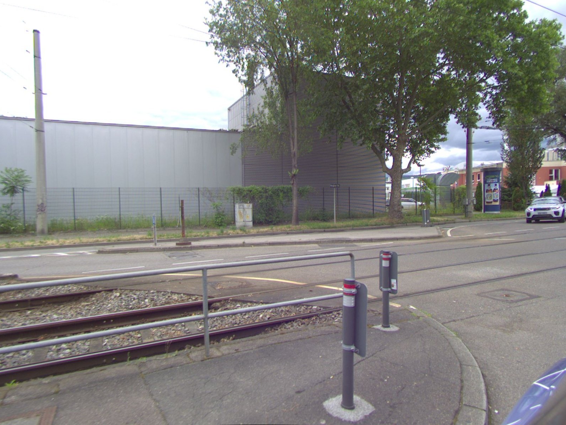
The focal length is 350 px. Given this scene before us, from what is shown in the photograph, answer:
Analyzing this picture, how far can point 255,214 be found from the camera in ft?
82.5

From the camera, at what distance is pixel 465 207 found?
117ft

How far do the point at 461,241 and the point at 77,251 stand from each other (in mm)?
14073

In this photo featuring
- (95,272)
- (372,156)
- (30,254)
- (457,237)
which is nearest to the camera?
(95,272)

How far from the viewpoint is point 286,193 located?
26161 mm

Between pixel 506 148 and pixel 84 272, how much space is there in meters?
37.2

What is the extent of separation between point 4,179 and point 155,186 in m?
9.02

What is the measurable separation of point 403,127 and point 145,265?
74.9ft

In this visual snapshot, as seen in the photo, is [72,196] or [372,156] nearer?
[72,196]

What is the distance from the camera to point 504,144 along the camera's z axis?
34366 mm

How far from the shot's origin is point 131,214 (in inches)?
968

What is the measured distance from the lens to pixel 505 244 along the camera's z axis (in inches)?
469

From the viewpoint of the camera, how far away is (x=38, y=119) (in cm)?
1856

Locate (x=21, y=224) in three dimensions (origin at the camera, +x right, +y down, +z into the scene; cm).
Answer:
(-1464, 66, 1883)

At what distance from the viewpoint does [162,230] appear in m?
21.3

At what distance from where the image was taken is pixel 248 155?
91.9ft

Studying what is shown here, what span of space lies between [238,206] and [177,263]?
1461cm

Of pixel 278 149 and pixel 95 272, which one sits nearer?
pixel 95 272

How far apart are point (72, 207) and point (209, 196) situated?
9464 mm

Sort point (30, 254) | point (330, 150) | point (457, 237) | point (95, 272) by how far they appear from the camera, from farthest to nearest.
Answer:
1. point (330, 150)
2. point (457, 237)
3. point (30, 254)
4. point (95, 272)

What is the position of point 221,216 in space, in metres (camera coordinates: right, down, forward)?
(-4.19, 0.30, 23.79)

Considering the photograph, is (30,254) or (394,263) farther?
(30,254)

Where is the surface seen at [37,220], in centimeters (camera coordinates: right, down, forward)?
(-1358, 43, 1867)
